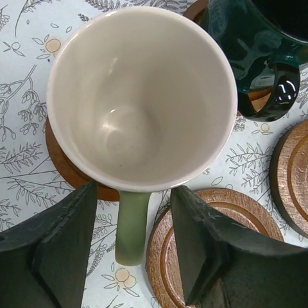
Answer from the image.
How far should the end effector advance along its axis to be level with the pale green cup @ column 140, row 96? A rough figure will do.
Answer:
6 cm
